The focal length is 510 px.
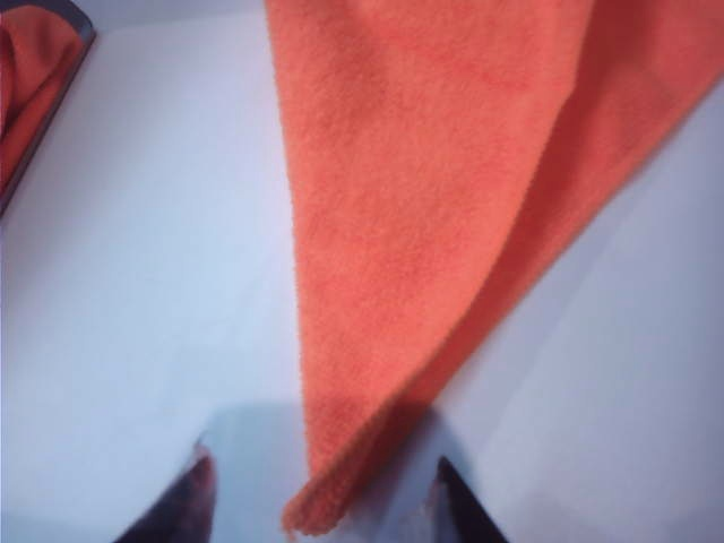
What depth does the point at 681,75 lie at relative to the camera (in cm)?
18.3

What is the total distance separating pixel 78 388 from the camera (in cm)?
16.8

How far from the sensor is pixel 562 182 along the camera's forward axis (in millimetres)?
170

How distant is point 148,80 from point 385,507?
0.631 ft

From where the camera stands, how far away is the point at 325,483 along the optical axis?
0.142 m

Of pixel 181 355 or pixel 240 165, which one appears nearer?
pixel 181 355

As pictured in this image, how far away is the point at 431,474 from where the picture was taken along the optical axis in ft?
0.487

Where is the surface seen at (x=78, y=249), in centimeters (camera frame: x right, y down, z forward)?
(-10.8, -0.9, 19.0)

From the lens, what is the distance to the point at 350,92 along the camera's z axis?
0.568 feet

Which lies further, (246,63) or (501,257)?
(246,63)

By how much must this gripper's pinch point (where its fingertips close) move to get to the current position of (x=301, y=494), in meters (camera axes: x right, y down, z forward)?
(-0.010, 0.024, 0.048)

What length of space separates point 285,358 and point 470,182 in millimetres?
82

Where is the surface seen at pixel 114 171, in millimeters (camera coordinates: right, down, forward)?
(-101, -40, 202)

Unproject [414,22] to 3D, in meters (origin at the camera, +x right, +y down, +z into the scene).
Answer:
(0.015, -0.087, 0.179)

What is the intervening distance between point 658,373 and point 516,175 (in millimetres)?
73

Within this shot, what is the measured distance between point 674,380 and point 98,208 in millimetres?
205

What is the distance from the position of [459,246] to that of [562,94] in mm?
58

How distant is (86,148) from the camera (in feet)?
0.684

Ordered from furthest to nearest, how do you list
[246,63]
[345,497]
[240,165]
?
1. [246,63]
2. [240,165]
3. [345,497]

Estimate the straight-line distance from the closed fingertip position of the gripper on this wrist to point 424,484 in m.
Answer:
0.062

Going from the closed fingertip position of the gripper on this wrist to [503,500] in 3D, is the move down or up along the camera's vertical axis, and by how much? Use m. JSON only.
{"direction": "down", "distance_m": 0.026}

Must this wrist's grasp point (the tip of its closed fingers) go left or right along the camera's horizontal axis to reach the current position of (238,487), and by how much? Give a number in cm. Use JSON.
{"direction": "left", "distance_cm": 3.0}

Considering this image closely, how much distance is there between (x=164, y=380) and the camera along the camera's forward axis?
16.6cm

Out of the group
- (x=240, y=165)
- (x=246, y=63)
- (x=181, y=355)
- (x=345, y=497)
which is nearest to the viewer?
(x=345, y=497)

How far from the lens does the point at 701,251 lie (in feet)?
0.539

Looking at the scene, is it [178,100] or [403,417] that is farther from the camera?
[178,100]

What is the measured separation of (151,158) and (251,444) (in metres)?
0.119
